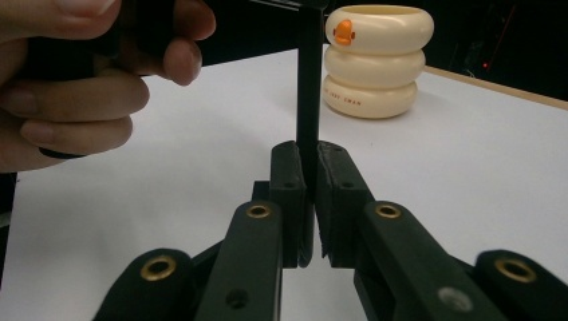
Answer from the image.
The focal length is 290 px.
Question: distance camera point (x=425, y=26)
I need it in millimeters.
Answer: 260 mm

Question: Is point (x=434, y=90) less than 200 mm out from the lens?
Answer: no

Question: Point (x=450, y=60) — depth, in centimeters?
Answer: 147.8 cm

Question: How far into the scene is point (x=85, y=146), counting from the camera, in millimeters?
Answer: 132 mm

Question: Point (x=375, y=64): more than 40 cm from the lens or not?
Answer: no

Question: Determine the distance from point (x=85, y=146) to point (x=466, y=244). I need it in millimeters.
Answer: 208 mm

